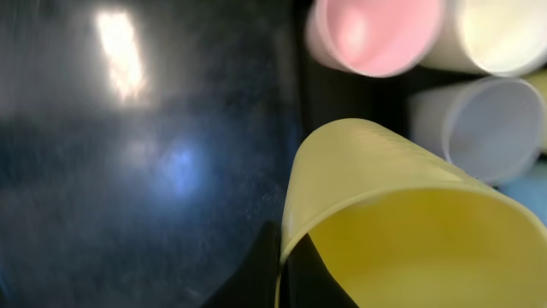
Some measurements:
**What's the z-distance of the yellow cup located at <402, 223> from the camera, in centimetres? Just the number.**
12

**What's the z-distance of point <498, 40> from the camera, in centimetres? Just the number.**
18

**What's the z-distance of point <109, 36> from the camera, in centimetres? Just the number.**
22

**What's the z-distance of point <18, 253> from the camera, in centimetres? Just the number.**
25

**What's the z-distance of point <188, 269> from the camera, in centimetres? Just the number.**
28

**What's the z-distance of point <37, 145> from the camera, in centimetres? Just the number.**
23

